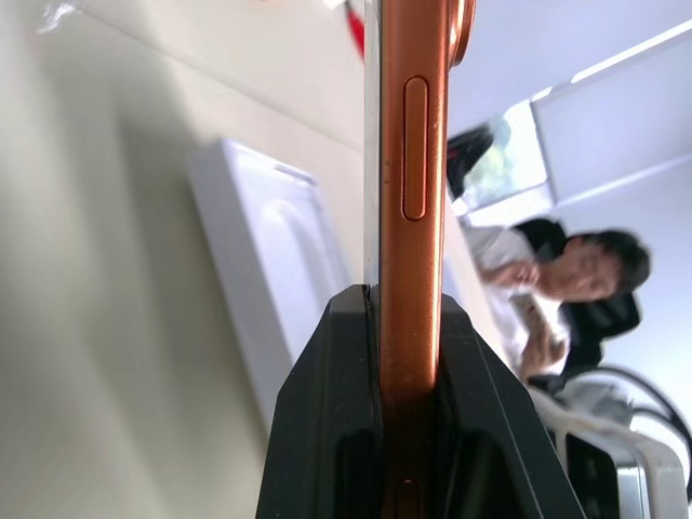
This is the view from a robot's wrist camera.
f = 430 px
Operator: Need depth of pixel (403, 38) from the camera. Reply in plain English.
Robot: In camera coordinates, pixel (403, 38) has a depth of 6.1 cm.
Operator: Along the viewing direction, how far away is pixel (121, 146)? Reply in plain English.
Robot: From the lens, pixel (121, 146) is about 16.4 cm away.
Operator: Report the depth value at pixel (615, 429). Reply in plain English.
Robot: In camera coordinates, pixel (615, 429) has a depth of 19.3 cm.
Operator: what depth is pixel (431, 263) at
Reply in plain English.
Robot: In camera coordinates, pixel (431, 263) has a depth of 6.3 cm.
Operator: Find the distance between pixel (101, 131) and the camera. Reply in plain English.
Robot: The estimated depth of pixel (101, 131) from the camera is 15.8 cm.
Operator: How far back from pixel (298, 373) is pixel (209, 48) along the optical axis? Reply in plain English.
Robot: From the camera, pixel (209, 48) is more distant than pixel (298, 373) by 17.2 cm.
